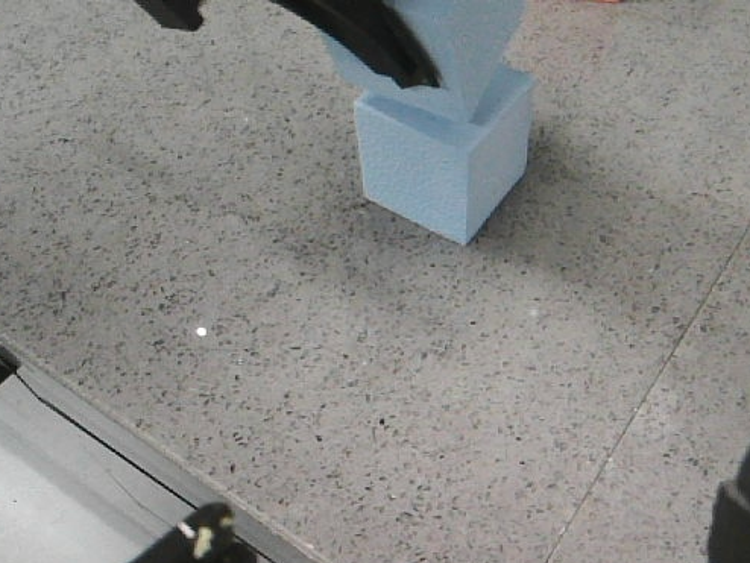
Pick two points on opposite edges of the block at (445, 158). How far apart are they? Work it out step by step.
True size ≈ 8.0 cm
Opposite edges: (361, 169), (526, 149)
Size in pixels = sqrt((526 - 361)^2 + (169 - 149)^2) = 166 px
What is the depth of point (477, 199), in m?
0.345
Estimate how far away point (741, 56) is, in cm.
44.4
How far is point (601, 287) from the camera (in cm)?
35.0
